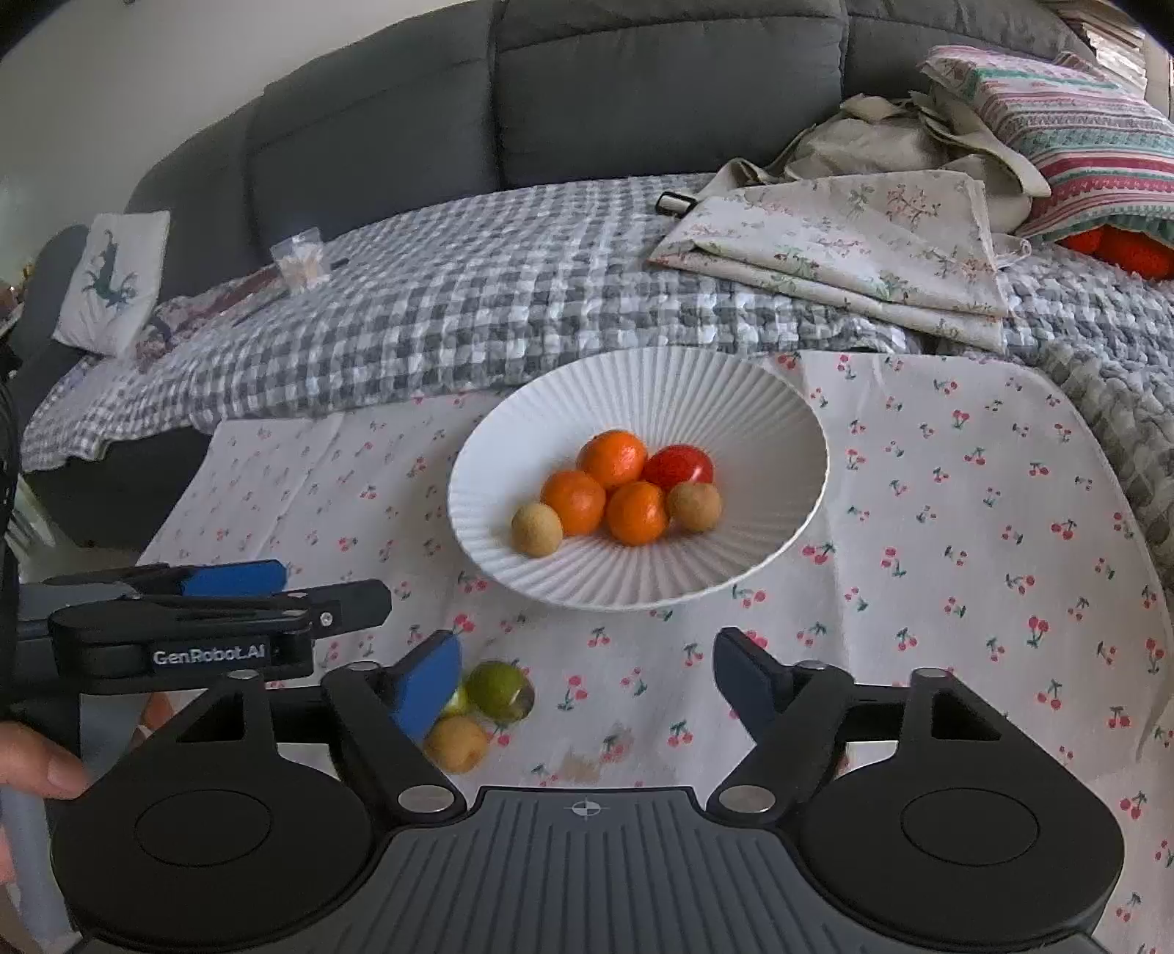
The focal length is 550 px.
To fit around the tan fruit located at (x=695, y=505), the fingers should spread 0.027 m.
